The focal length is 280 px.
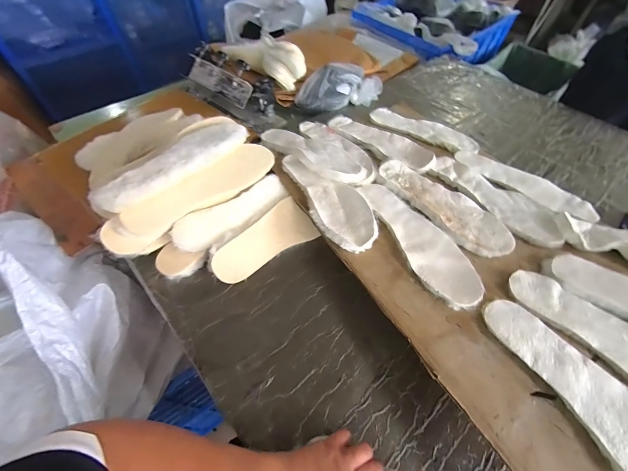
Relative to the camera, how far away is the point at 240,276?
1.609 ft

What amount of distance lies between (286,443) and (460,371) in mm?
240

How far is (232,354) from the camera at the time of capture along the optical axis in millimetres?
432

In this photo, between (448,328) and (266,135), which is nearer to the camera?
(448,328)

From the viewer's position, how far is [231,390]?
0.401 metres

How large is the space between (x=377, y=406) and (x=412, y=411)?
5.0 centimetres

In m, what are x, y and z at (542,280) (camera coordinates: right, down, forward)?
(0.341, 0.066, 0.417)

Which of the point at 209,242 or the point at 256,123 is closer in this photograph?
the point at 209,242

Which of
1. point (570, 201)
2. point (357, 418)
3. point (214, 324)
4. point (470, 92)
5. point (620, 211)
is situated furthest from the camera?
point (470, 92)

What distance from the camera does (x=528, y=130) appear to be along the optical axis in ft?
2.585

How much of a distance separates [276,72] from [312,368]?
2.183ft

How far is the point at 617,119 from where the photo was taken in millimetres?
822

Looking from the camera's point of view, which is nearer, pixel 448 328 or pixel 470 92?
pixel 448 328

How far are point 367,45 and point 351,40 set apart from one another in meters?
0.069

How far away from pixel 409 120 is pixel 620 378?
62.6 centimetres

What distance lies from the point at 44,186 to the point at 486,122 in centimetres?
114.2

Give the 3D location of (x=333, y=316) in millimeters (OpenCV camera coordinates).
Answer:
(33, 135, 474)

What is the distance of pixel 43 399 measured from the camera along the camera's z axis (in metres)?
0.481

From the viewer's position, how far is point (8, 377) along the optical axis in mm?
493

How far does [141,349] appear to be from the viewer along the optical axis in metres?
0.571

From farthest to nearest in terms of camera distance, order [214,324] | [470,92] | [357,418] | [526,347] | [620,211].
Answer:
[470,92] → [620,211] → [214,324] → [357,418] → [526,347]

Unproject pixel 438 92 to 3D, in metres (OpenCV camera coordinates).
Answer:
(0.385, -0.445, 0.865)

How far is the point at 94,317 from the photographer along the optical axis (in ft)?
1.580
